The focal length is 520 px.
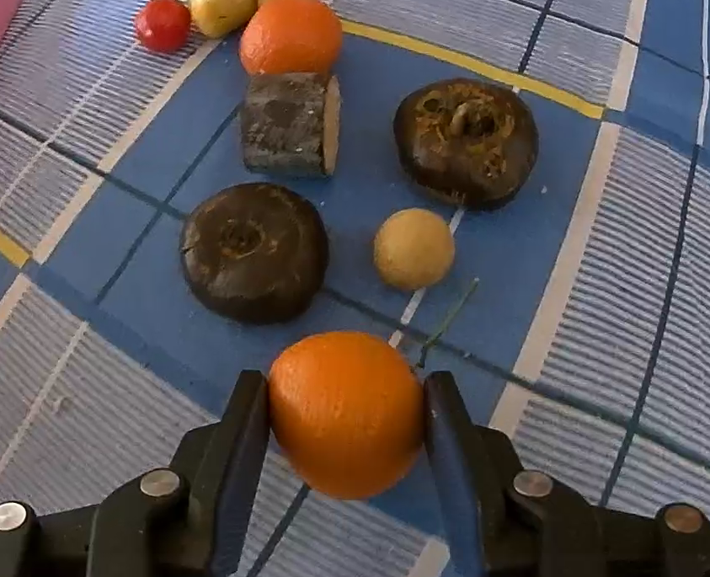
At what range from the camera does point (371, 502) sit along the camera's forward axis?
0.448ft

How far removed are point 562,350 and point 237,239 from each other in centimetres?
10.2

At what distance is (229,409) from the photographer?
101 millimetres

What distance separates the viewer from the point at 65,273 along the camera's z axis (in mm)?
171

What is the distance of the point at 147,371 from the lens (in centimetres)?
15.6

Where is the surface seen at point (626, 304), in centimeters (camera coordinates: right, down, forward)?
(8.6, 0.6, 14.9)

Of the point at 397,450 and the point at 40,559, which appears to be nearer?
the point at 40,559

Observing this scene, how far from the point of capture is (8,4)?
0.231 meters

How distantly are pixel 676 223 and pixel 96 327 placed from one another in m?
0.206

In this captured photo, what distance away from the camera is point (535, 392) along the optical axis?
143 millimetres

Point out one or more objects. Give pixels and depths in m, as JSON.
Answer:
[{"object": "round orange fruit", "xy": [346, 411], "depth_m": 0.109}]

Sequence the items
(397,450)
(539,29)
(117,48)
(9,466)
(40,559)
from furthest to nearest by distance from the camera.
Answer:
(117,48) > (539,29) > (9,466) > (397,450) > (40,559)

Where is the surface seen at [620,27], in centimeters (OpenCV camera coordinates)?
(12.1, -11.5, 18.9)

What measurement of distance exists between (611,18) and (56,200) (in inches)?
10.06

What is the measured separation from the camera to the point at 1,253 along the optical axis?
0.176 metres

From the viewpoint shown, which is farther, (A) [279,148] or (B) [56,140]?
(B) [56,140]

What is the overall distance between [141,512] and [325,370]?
52 mm

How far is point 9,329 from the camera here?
0.164 meters
